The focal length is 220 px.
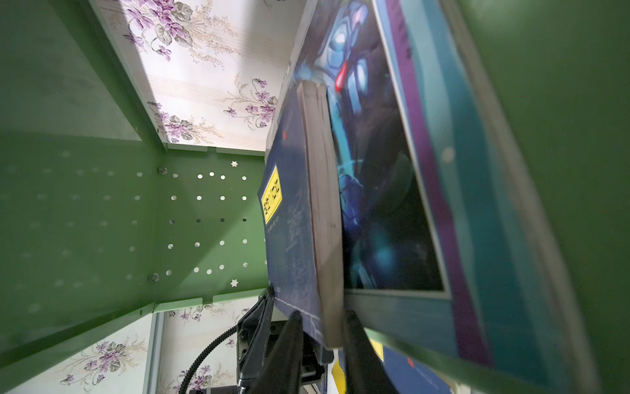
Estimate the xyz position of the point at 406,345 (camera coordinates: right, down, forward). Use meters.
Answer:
(0.028, 0.045, 0.071)

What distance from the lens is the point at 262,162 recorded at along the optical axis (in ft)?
1.18

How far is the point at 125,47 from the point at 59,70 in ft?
0.94

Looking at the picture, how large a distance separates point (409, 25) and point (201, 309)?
0.89m

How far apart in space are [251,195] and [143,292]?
6.61 inches

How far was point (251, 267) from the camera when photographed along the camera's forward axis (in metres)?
0.31

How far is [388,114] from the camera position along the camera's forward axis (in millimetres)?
79

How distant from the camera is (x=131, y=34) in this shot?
12.82 inches

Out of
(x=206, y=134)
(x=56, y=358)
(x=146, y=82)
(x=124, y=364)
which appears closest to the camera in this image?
(x=56, y=358)

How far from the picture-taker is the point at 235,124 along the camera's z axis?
488mm

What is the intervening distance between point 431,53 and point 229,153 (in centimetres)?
32.1

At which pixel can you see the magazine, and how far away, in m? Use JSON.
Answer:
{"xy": [392, 171], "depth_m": 0.076}

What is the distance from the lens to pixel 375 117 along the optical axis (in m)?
0.09

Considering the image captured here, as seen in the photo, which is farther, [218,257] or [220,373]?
[220,373]

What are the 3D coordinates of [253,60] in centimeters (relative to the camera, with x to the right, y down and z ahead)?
(-11.1, -21.3, 37.3)

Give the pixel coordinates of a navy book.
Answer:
[289,222]

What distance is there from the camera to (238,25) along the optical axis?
33.0cm

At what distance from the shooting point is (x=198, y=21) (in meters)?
0.32
